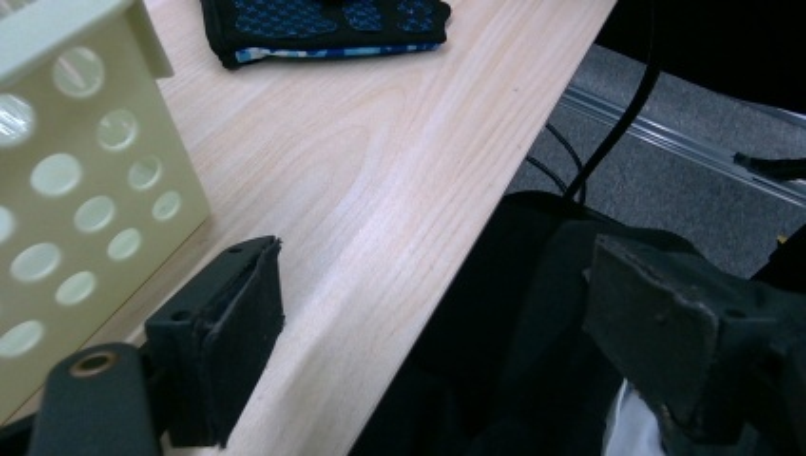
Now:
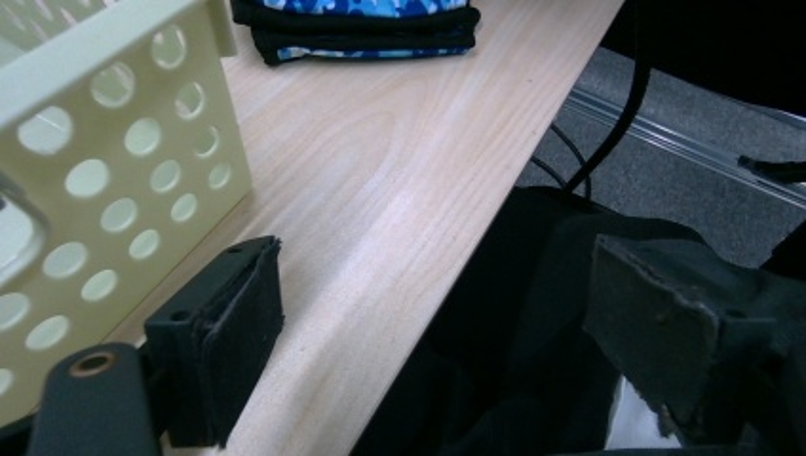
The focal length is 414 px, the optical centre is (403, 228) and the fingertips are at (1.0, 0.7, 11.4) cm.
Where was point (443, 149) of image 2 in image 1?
[421, 166]
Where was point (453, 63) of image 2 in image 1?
[433, 70]
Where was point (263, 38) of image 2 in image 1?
[219, 41]
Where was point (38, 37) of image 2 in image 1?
out of view
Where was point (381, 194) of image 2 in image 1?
[351, 219]
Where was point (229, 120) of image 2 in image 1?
[172, 146]
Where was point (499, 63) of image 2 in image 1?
[483, 70]
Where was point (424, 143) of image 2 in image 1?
[399, 159]
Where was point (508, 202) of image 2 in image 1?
[491, 223]
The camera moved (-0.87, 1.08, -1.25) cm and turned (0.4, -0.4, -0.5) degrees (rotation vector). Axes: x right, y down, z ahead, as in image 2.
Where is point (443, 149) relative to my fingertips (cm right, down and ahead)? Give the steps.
Same point in image 1: (421, 166)
Lens distortion: small
Without the rotation = (421, 166) rotated by (-0.4, 0.4, 0.5) degrees = (424, 169)
Shift in y = 169 - 149 = 20 px
Pixels from centre = 169 - 228 = -59 px
Depth = (focal length * move down - pixels from centre * move ahead) / shift = (414 * 1.08 - (-59) * (-1.25)) / 20 = (447.12 - 73.75) / 20 = 373.37 / 20 = 18.7 cm
Right of the camera = (x - centre x) * depth / focal length = (443 - 403) * 18.7 / 414 = 1.8 cm
Down from the camera = (y - centre y) * depth / focal length = (149 - 228) * 18.7 / 414 = -3.6 cm
From the fingertips = (right, down, depth) - fingertips = (1.8, -3.6, 18.7) - (1.0, 0.7, 11.4) = (0.8, -4.3, 7.3) cm
Between the fingers? no
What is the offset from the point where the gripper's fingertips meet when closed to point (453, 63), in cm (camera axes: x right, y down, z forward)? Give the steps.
Same point in image 1: (433, 70)
Lens distortion: small
Without the rotation = (433, 70) rotated by (-0.4, 0.4, 0.5) degrees = (437, 73)
Shift in x = 437 - 453 = -16 px
Pixels from centre = 437 - 403 = 34 px
Depth = (focal length * move right - pixels from centre * move ahead) / shift = (414 * (-0.87) - 34 * (-1.25)) / (-16) = (-360.18 - (-42.5)) / (-16) = -317.68 / (-16) = 19.9 cm
Right of the camera = (x - centre x) * depth / focal length = (453 - 403) * 19.9 / 414 = 2.4 cm
Down from the camera = (y - centre y) * depth / focal length = (63 - 228) * 19.9 / 414 = -7.9 cm
From the fingertips = (right, down, depth) - fingertips = (2.4, -7.9, 19.9) - (1.0, 0.7, 11.4) = (1.4, -8.6, 8.5) cm
Between the fingers? no
